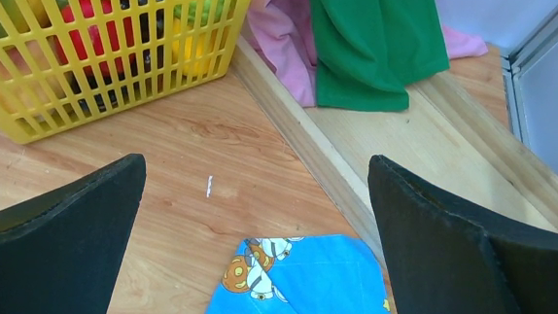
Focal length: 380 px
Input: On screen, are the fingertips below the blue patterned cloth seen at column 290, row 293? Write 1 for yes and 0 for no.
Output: 0
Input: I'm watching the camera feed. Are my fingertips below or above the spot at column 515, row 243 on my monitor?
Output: above
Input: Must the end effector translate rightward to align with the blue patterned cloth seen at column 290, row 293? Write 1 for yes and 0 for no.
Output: 1
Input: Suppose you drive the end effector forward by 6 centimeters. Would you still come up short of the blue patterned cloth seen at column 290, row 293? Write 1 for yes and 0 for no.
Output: 0
